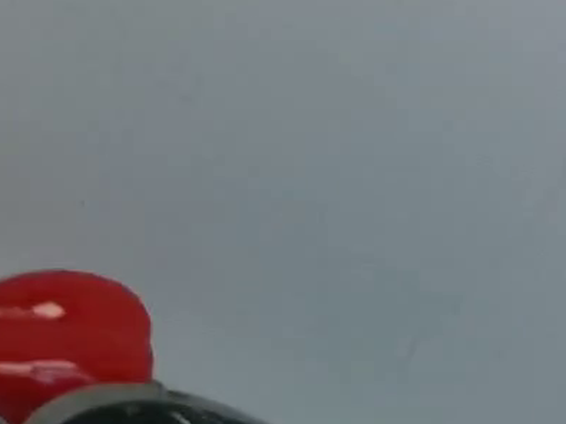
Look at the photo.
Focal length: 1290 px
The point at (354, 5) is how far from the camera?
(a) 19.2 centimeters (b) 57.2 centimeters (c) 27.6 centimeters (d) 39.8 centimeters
b

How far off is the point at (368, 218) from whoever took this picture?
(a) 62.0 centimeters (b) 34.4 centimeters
a

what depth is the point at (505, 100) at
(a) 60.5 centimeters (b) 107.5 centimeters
a

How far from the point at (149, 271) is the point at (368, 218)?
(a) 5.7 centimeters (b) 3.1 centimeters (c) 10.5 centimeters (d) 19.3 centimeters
c

